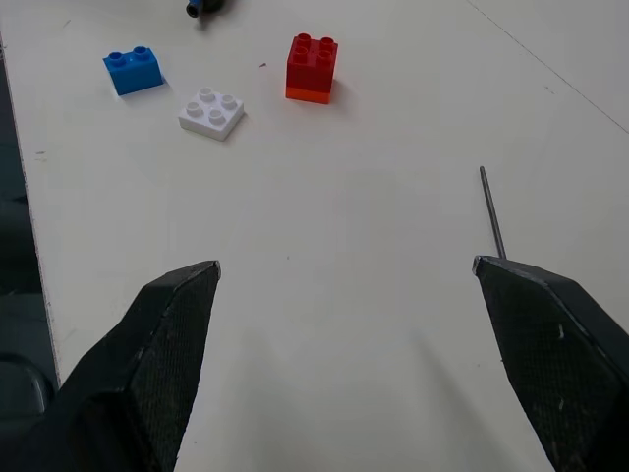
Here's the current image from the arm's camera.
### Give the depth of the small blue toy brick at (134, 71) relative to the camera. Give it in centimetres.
25.8 cm.

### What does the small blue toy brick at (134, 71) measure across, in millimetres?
30 mm.

